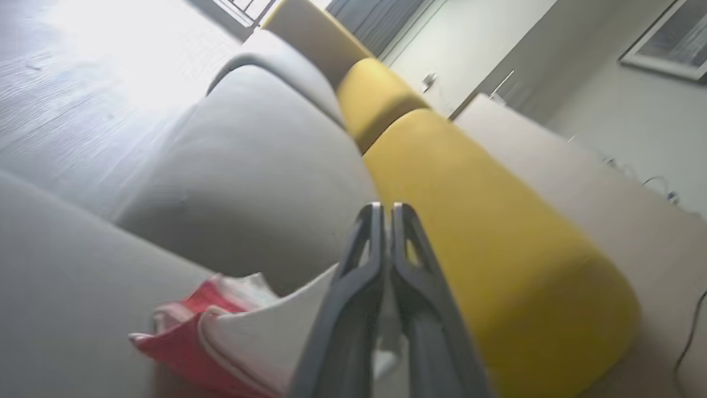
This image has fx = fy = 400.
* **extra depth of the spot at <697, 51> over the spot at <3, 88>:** 235 mm
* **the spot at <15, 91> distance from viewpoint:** 1009 mm
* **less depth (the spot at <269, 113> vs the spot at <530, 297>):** the spot at <530, 297>
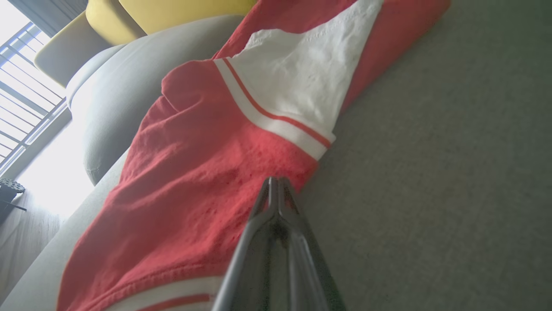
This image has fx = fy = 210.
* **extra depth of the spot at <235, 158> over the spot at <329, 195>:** 24 mm
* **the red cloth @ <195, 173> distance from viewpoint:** 140 mm
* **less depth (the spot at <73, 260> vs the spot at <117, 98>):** the spot at <73, 260>
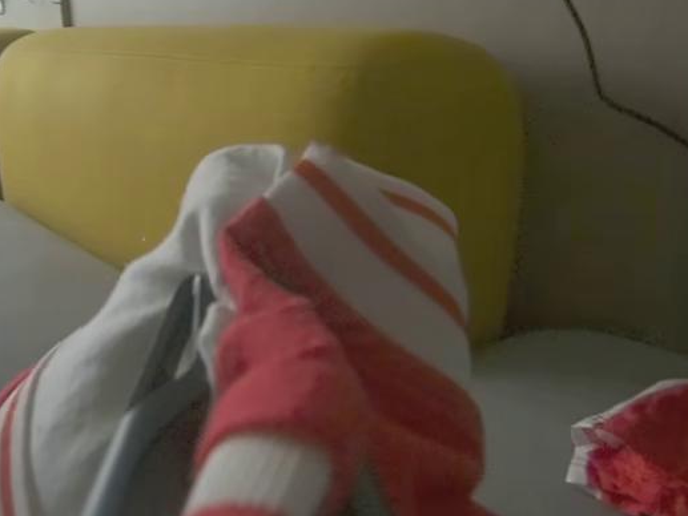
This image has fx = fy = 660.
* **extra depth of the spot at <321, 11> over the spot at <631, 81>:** 257 mm
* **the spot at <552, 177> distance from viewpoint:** 827 mm
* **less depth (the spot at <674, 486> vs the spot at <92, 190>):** the spot at <674, 486>
